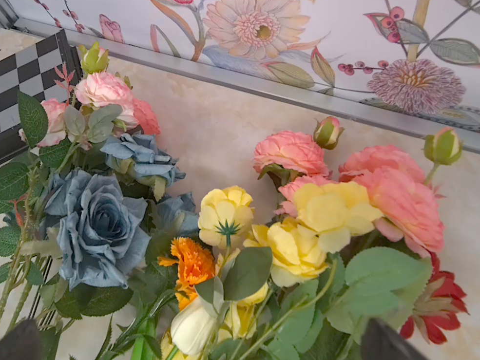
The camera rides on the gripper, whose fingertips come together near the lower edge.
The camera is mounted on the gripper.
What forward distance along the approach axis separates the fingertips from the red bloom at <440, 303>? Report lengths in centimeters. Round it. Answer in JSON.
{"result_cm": 12}

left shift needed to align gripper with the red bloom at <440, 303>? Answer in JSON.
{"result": false}

